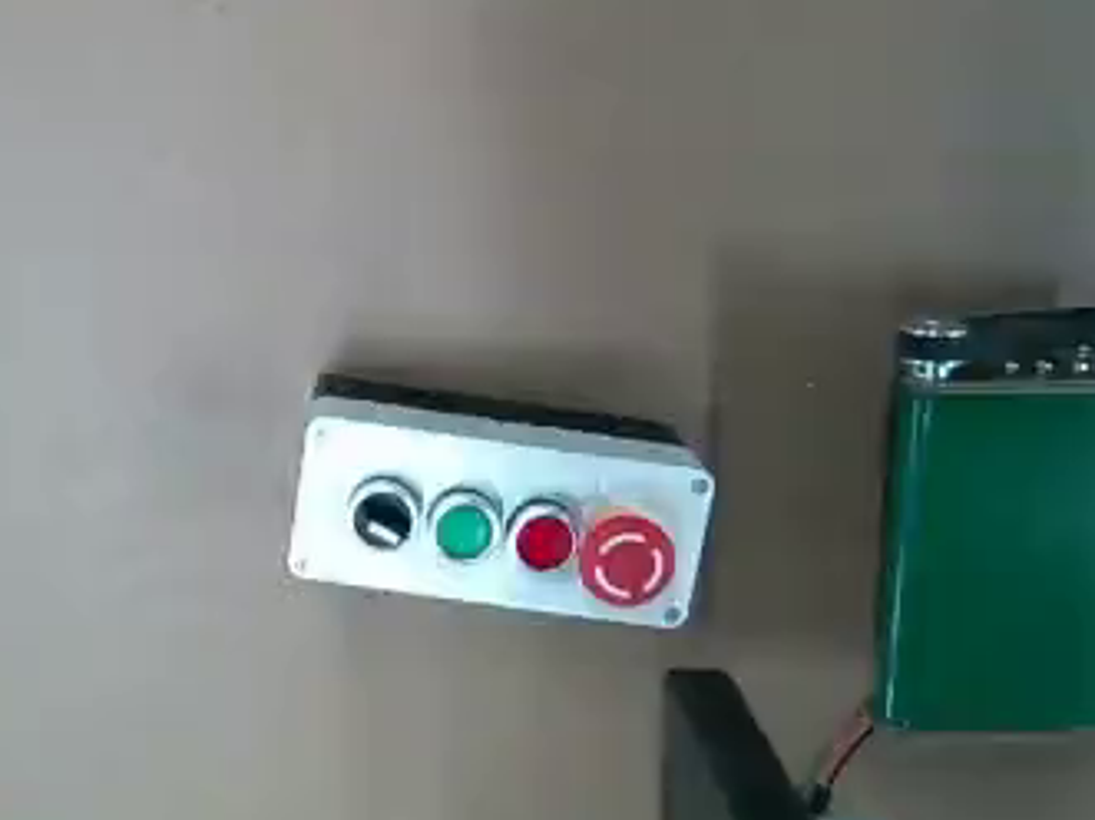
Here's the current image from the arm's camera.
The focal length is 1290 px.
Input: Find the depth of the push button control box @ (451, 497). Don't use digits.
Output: Five hundred twenty-five millimetres.
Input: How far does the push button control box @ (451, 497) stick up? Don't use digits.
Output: Eighty-six millimetres.
